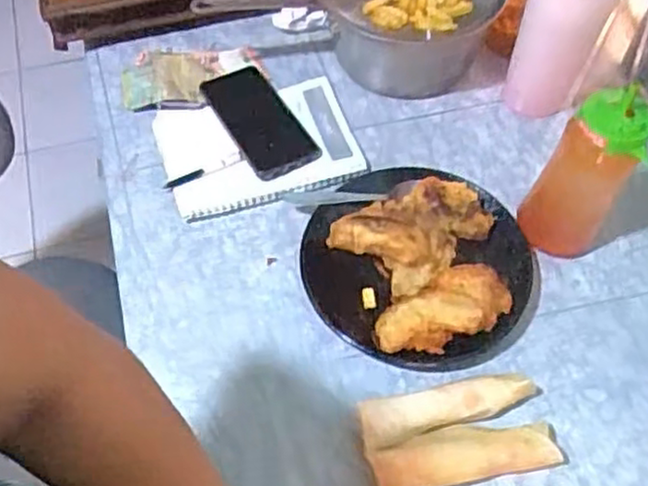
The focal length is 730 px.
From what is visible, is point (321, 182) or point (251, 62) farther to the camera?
point (251, 62)

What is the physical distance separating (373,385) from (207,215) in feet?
0.81

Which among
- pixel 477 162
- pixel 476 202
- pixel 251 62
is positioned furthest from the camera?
pixel 251 62

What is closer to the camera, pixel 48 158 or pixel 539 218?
pixel 539 218

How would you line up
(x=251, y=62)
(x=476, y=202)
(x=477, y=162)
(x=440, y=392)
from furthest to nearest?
(x=251, y=62) → (x=477, y=162) → (x=476, y=202) → (x=440, y=392)

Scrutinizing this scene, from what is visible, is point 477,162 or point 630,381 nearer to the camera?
point 630,381

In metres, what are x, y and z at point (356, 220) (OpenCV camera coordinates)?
(0.031, -0.021, 0.704)

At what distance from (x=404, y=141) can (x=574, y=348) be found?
0.28 metres

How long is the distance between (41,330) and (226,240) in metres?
0.41

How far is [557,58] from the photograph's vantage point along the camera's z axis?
0.79 m

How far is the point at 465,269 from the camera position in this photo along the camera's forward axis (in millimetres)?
681

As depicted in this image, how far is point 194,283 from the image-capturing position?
2.389ft

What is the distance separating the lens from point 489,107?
849mm

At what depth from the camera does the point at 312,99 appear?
84.5 cm

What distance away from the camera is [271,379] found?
2.211 ft

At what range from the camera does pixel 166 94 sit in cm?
84.9

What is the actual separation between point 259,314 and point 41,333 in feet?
1.20

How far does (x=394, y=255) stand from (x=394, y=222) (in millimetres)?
33

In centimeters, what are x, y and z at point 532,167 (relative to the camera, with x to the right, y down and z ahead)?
(22.9, -8.3, 81.9)

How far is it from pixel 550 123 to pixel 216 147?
1.267 ft

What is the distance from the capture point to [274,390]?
26.41 inches

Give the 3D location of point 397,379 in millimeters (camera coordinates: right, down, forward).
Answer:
(69, 128, 688)

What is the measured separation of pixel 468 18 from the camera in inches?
32.48
